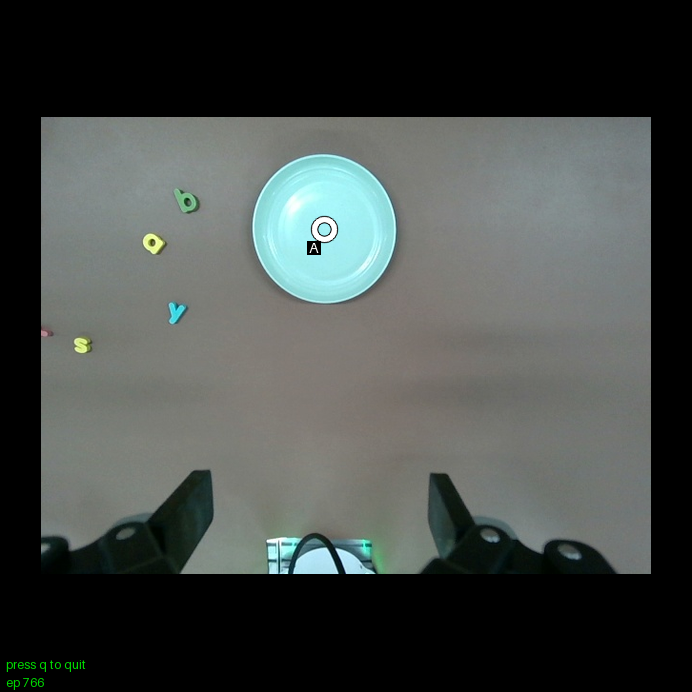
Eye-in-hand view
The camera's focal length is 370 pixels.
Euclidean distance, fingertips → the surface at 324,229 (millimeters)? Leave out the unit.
429
